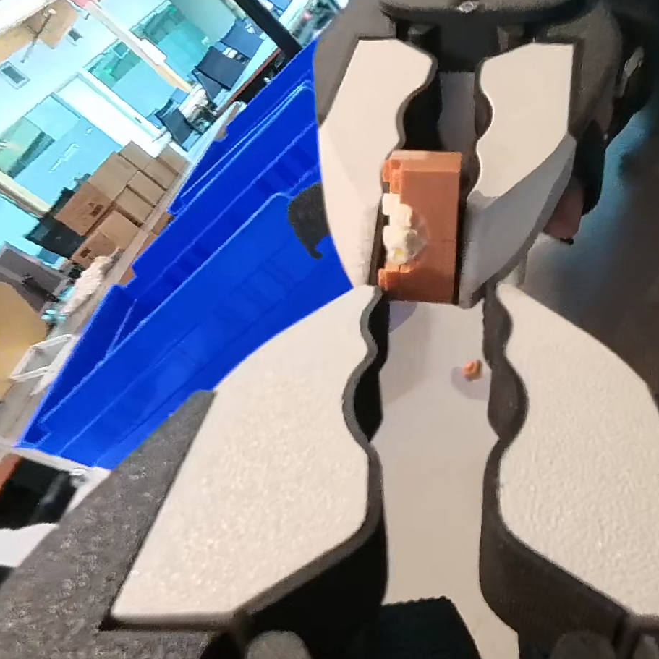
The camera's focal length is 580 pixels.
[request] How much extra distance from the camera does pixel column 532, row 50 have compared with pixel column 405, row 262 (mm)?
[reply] Looks like 36 mm.
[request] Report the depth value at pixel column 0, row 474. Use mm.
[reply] Roughly 1674 mm from the viewpoint.
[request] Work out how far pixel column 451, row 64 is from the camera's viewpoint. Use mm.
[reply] I'd estimate 196 mm.
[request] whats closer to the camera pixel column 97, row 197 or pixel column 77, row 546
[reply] Closer: pixel column 77, row 546
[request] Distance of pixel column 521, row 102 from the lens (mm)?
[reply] The camera is 157 mm from pixel column 521, row 102.
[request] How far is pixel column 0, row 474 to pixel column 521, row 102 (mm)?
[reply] Around 1796 mm, point to point.
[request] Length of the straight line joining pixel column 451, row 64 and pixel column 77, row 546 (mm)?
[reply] It's about 183 mm.
